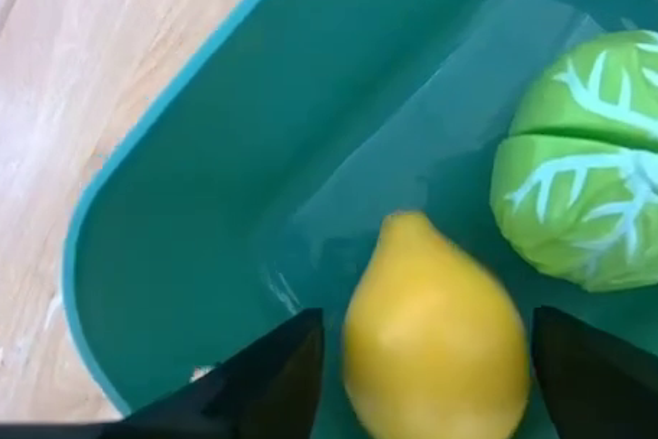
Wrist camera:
Question: For a robot that picked up the light-green round fruit at (625, 158), which way would it carry it to reach the yellow lemon, left or right in the frame?
Answer: Left

Question: The yellow lemon won't move. To reach it, does the light-green round fruit at (625, 158) go up or down in the image?
Answer: Down

